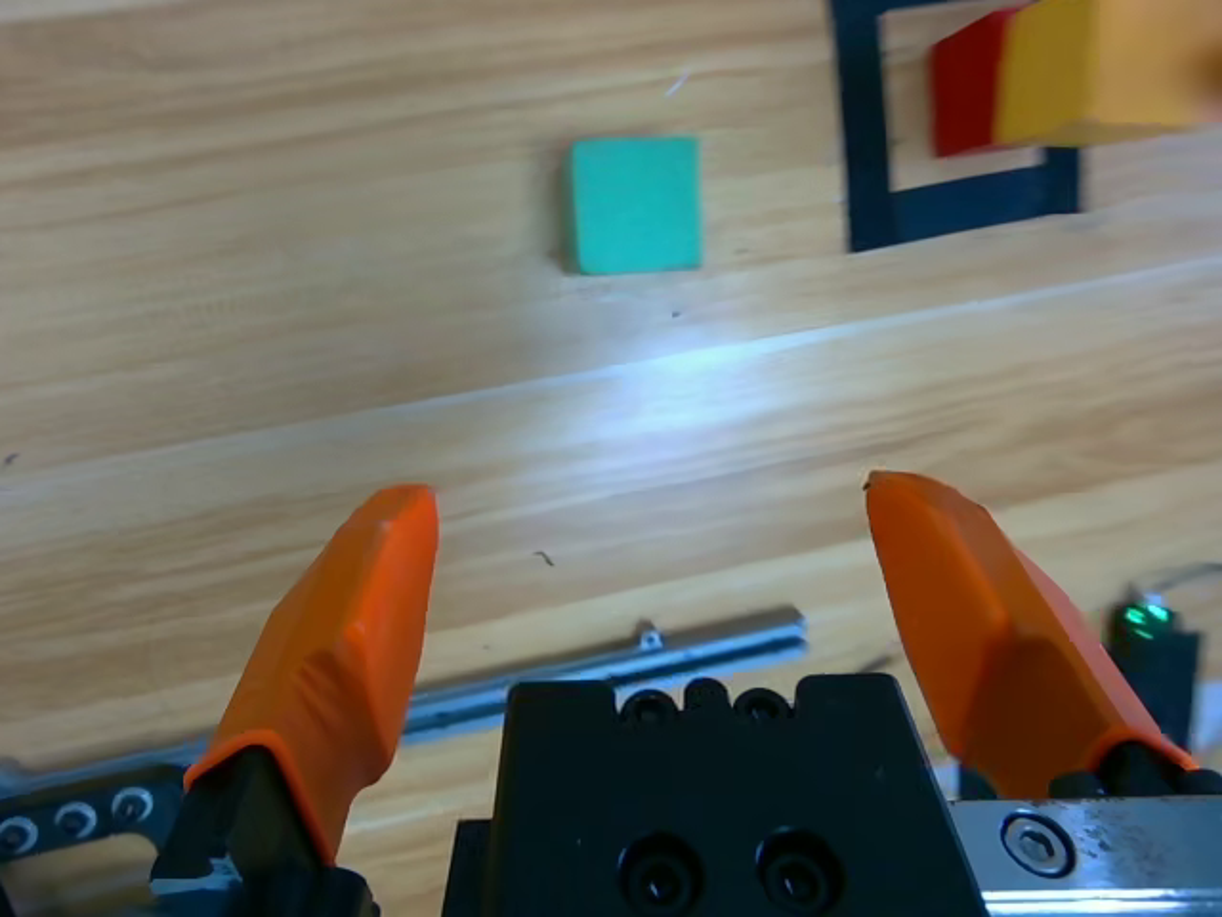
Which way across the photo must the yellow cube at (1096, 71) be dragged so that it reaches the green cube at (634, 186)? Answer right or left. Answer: Left
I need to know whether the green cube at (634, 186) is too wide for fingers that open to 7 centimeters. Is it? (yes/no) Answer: No
